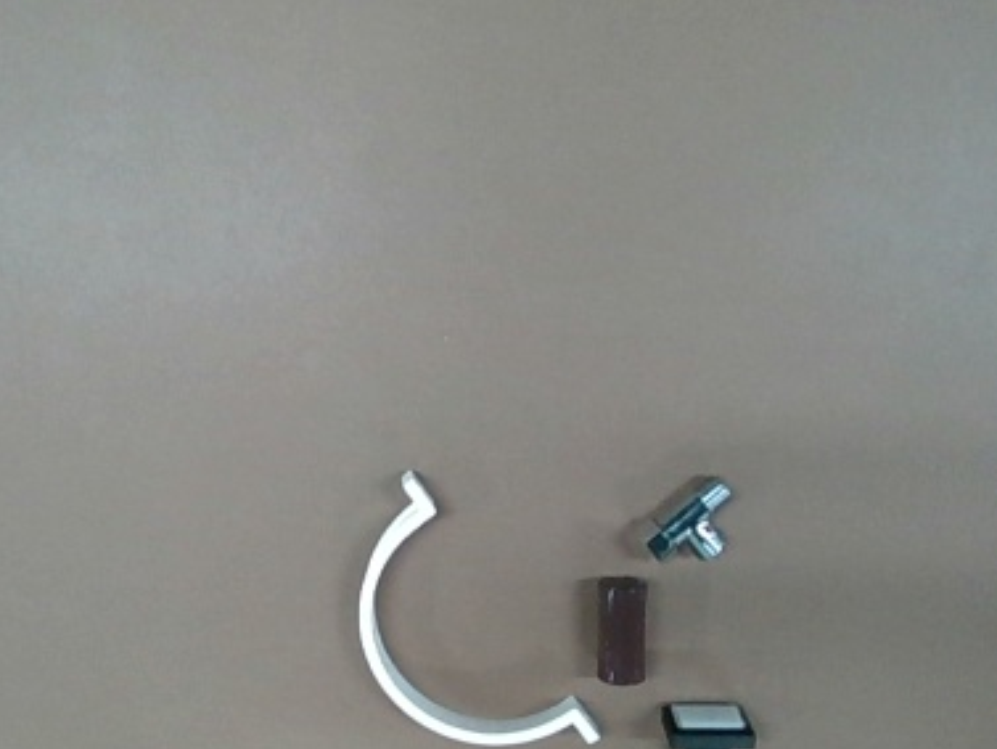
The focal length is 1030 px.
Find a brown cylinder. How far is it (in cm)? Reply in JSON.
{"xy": [622, 596], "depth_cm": 60.8}
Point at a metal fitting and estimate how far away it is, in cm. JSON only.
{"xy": [686, 528], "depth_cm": 60.4}
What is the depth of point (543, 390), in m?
0.613
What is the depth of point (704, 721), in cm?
61.9
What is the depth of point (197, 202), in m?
0.604
